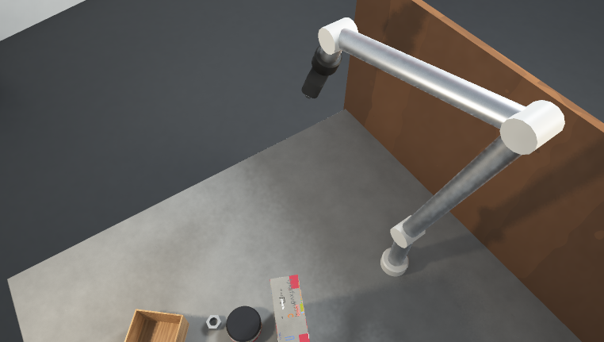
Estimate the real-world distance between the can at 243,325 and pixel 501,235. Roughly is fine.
69 cm

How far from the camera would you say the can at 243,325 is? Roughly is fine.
102 cm

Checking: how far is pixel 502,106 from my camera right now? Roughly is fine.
59 cm

